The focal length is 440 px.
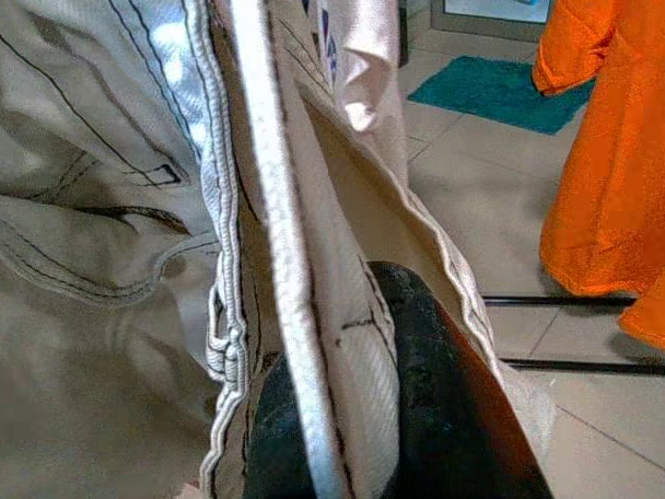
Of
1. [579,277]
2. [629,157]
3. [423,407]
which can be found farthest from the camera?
[579,277]

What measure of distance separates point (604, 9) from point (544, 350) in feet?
1.76

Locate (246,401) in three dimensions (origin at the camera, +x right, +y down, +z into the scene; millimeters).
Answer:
(-20, 35, 103)

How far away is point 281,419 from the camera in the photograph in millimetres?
61

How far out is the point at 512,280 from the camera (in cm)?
84.3

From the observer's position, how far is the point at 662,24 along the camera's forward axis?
468 millimetres

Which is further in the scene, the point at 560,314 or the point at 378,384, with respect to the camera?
the point at 560,314

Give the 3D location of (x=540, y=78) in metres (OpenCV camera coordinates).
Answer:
(0.305, -0.251, 0.642)

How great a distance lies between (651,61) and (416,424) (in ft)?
1.98

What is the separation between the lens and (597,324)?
78.9cm

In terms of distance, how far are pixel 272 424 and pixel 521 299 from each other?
0.85 metres

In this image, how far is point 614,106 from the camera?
1.805 ft

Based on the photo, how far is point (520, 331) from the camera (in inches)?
32.15

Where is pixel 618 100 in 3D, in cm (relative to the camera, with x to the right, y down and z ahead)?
(35.3, -18.5, 54.3)

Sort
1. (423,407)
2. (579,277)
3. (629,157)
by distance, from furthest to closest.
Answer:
1. (579,277)
2. (629,157)
3. (423,407)

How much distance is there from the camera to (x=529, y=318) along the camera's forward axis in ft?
2.71

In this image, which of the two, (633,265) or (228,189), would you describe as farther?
(633,265)

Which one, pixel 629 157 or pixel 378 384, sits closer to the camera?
pixel 378 384

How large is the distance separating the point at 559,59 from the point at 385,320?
67.1 centimetres

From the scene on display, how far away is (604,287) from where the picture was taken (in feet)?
2.52

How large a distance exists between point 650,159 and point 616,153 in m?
0.04

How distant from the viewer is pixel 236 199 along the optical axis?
0.252ft
